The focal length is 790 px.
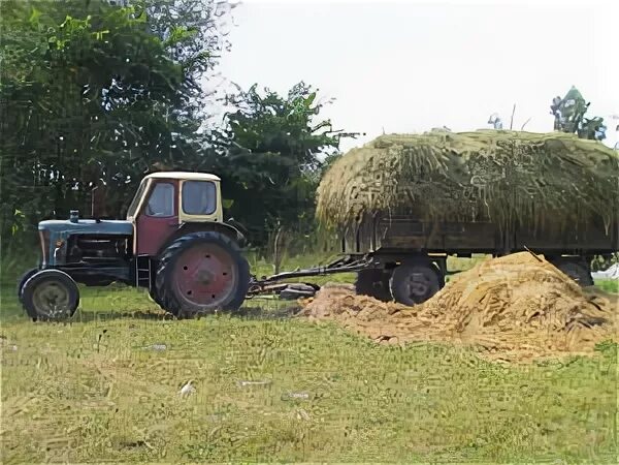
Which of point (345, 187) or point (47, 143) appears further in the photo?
point (47, 143)

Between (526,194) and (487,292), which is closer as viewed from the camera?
(487,292)

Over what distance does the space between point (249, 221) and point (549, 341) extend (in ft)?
32.1

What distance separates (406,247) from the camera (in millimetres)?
11531

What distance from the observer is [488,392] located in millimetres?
5887

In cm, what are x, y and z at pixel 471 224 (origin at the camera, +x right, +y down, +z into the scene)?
(242, -12, 1182)

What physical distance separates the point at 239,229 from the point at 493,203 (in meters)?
3.73

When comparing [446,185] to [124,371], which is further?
[446,185]

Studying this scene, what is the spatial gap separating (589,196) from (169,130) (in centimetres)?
847

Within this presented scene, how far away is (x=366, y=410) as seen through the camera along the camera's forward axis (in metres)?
5.34

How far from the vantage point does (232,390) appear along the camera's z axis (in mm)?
5848

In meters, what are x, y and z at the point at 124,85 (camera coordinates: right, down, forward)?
(-3.83, -3.04, 16.44)

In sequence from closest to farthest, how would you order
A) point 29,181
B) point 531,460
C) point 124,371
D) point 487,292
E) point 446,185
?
point 531,460, point 124,371, point 487,292, point 446,185, point 29,181

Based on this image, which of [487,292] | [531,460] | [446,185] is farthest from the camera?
[446,185]

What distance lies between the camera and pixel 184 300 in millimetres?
10078

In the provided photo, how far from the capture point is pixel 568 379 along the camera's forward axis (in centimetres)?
641

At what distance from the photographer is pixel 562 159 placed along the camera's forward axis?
1201cm

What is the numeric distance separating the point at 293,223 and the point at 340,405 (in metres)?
11.5

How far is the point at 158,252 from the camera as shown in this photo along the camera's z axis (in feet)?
33.8

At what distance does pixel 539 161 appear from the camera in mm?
11852

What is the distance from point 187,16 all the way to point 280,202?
5319mm

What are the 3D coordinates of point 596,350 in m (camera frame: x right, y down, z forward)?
(2.78, 1.14, 7.70)

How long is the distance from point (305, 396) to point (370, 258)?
6203 millimetres
